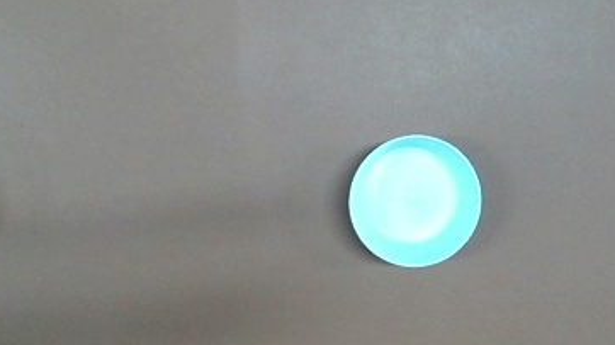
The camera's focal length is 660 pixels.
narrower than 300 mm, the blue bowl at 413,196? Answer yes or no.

yes

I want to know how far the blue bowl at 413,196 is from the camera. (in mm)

619 mm

